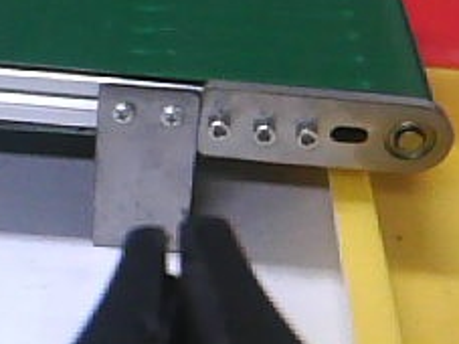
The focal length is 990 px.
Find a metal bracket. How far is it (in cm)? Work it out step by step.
Pixel: (146, 134)
Edges: (95, 164), (192, 168)
Size in the image = sqrt((192 - 95)**2 + (168 - 164)**2) = 97 px
Physical size ~ 3.3 cm
Distance from the camera = focal length * physical size / size in the image = 990 * 3.3 / 97 = 33.7 cm
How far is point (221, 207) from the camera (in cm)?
37.3
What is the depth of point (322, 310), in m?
0.333
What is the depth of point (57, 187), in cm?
37.8
